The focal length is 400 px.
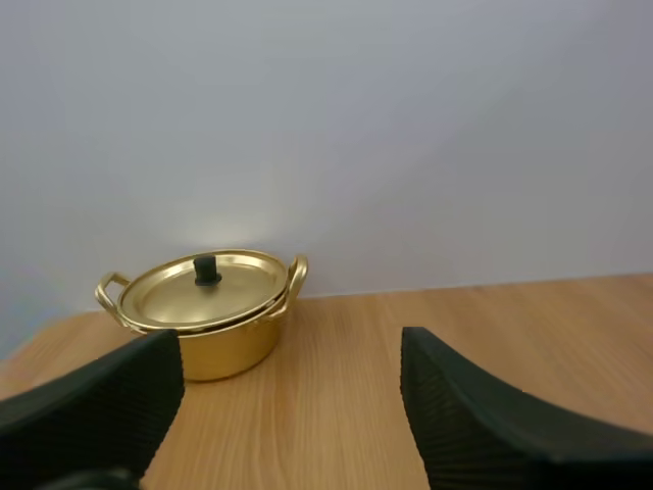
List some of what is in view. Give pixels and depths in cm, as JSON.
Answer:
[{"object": "wooden table", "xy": [510, 305], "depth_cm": 47.4}, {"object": "gold pot", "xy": [208, 331], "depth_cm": 34.4}, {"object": "wall", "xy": [408, 133], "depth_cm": 44.5}]

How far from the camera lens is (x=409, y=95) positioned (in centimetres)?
42.8

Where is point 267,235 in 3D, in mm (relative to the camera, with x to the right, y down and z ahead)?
(-81, -11, 489)

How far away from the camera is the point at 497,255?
0.510 metres

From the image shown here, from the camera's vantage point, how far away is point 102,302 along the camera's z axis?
381mm

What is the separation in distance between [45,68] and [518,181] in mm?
532

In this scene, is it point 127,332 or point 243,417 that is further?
point 127,332

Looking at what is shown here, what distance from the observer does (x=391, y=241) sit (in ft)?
1.630

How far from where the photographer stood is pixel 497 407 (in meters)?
0.069

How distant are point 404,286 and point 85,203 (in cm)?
40.4

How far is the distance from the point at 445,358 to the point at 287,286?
32.0 centimetres

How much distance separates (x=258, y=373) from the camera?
39.0cm

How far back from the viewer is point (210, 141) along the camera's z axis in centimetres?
44.1

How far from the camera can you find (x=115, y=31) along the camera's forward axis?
1.283 feet

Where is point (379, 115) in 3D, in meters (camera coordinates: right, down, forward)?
(0.050, -0.141, 0.436)

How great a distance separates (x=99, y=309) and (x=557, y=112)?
2.019 ft

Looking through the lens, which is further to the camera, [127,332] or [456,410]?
[127,332]

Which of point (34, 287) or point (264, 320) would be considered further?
point (34, 287)
